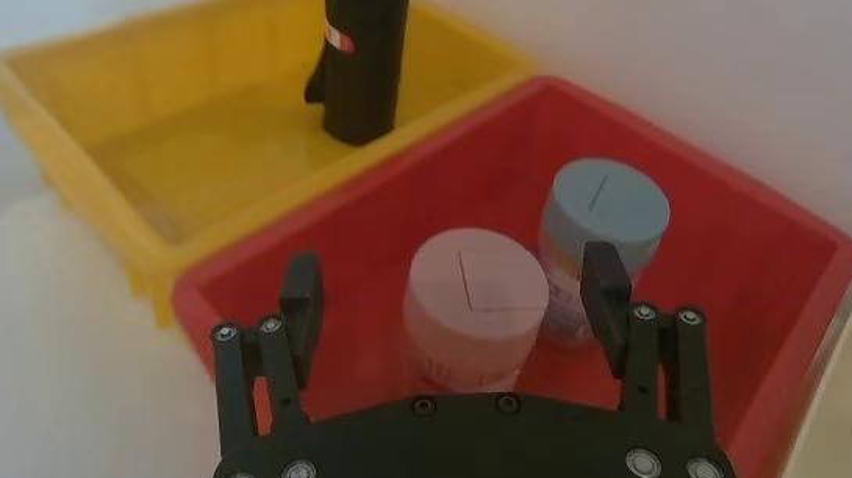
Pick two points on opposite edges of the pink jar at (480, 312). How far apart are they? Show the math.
Real size ≈ 4.5 cm
Edge pixels: (405, 297), (540, 324)
Size in pixels = √((540 - 405)² + (324 - 297)²) = 138 px
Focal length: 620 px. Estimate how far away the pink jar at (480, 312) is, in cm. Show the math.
Depth = focal length × real size / size in pixels = 620 × 4.5 / 138 = 20.2 cm
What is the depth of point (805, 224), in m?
0.28
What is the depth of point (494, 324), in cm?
19.7
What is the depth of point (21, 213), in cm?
31.5
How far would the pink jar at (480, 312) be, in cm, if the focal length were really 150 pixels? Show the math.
Depth = focal length × real size / size in pixels = 150 × 4.5 / 138 = 4.9 cm
